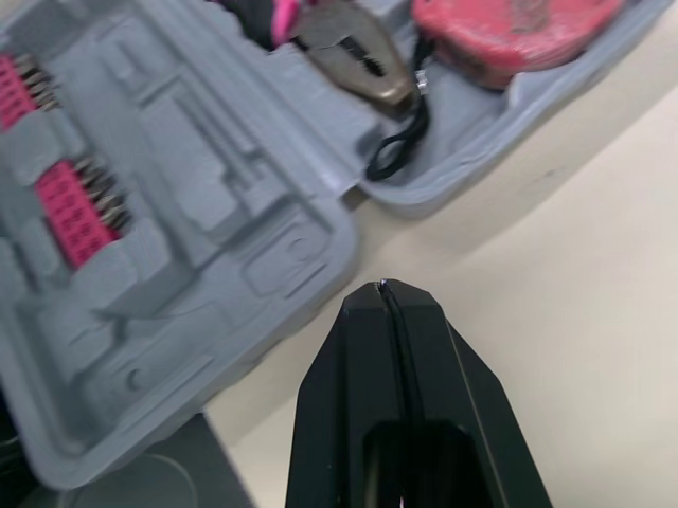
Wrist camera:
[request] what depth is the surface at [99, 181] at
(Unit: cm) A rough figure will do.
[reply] About 16 cm.
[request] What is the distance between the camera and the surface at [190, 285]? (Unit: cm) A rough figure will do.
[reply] About 14 cm.
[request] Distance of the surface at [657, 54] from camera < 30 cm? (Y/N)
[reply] Y.
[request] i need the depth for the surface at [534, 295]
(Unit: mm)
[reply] About 125 mm.
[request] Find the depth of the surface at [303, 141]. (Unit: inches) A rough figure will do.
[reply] About 5 in.
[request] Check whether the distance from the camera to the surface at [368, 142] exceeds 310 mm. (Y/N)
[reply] N.
